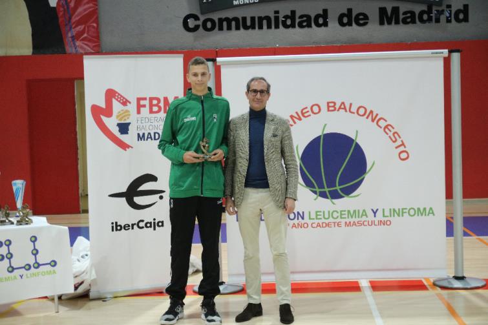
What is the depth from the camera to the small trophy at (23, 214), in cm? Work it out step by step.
Opposite edges: (24, 204), (24, 225)
Physical span parallel to the image plane ≈ 14.8 cm
Span in pixels = 225 - 204 = 21 px
Focal length ≈ 580 px
Depth = focal length * physical span / span in pixels = 580 * 14.8 / 21 = 408.8 cm
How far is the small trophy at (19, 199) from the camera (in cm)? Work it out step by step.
Opposite edges: (18, 179), (18, 215)
Physical span parallel to the image plane ≈ 25.5 cm
Span in pixels = 215 - 179 = 36 px
Depth = focal length * physical span / span in pixels = 580 * 25.5 / 36 = 410.8 cm
